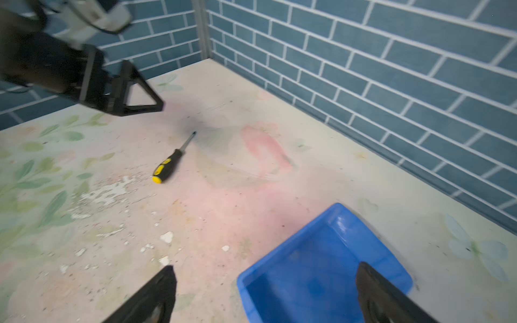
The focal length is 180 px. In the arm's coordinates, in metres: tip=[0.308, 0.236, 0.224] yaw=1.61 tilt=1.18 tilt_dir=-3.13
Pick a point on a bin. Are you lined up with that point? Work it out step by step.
Bin: at (330, 252)
Going straight down, the gripper lands at: (250, 306)
Gap right in the picture ≈ 0.134 m
Gap up in the picture ≈ 0.076 m
Picture right, in the arm's axes = (cos(yaw), sin(yaw)) = (cos(1.61), sin(1.61)) = (-0.039, 0.999)
Picture up, in the arm's axes = (-sin(yaw), cos(yaw)) = (-0.999, -0.039)
Move = gap right × picture right + gap up × picture up = 0.134 × (-0.039, 0.999) + 0.076 × (-0.999, -0.039) = (-0.081, 0.131) m
Goal = tip + move = (0.308, 0.236) + (-0.081, 0.131) = (0.227, 0.367) m
Distance to move = √((-0.081)² + 0.131²) = 0.154 m
Lined up (within 0.02 m)? 0.154 ≥ 0.02, so no
